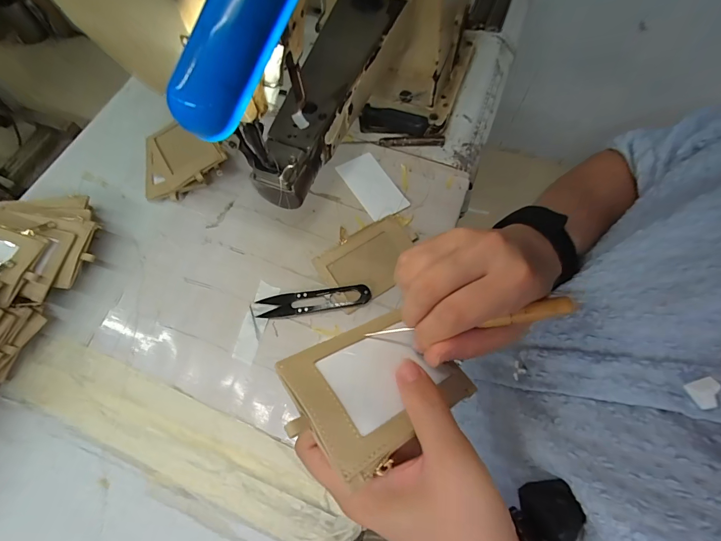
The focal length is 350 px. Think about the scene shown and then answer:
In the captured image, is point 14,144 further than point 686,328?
Yes

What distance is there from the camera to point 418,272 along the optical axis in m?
0.202

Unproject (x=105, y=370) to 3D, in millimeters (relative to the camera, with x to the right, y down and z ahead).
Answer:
(-255, 100, 353)

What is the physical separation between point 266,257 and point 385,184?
0.168 metres

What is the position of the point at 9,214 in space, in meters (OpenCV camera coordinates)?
(-0.370, -0.059, 0.372)

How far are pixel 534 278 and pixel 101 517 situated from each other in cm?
39.7

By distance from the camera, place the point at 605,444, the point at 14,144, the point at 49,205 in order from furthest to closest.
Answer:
the point at 14,144
the point at 49,205
the point at 605,444

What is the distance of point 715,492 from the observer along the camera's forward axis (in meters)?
0.163

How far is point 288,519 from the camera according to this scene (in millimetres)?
305

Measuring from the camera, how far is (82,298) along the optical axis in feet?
1.263

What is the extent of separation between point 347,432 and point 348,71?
28.5 centimetres

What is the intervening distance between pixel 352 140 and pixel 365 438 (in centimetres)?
38.8

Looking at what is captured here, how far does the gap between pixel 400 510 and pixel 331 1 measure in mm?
465

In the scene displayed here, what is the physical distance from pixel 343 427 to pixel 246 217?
307 mm

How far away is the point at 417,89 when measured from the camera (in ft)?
1.488

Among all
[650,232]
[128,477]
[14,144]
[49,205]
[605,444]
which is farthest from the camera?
[14,144]

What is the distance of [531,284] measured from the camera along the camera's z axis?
18.6 centimetres

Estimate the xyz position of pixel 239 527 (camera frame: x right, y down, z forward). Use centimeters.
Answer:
(-10.3, 22.0, 30.2)

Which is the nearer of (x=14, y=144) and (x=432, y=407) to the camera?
(x=432, y=407)

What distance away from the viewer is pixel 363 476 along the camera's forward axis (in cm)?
16.7

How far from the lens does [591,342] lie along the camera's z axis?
235 millimetres

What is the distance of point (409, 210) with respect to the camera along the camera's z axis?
1.420 feet

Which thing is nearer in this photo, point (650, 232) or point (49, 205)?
point (650, 232)
